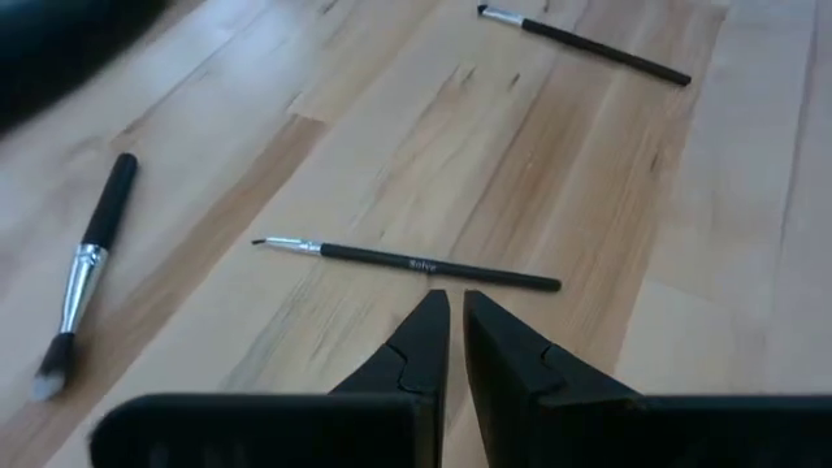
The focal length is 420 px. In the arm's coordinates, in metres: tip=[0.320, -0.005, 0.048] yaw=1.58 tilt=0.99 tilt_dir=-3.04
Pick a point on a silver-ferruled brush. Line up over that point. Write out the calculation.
Silver-ferruled brush: at (82, 276)
Going straight down, the gripper lands at: (469, 380)
Offset right in the image ≈ -0.182 m
Offset up in the image ≈ 0.054 m
Image right, in the arm's axes = (cos(yaw), sin(yaw)) = (cos(1.58), sin(1.58)) = (-0.009, 1.000)
Image up, in the arm's axes = (-sin(yaw), cos(yaw)) = (-1.000, -0.009)
Move = offset right × image right + offset up × image up = -0.182 × (-0.009, 1.000) + 0.054 × (-1.000, -0.009) = (-0.052, -0.182) m
Goal = tip + move = (0.320, -0.005) + (-0.052, -0.182) = (0.268, -0.187) m
Length of the move = √((-0.052)² + (-0.182)²) = 0.189 m
Lined up before the move (within 0.02 m)? 0.189 ≥ 0.02, so no
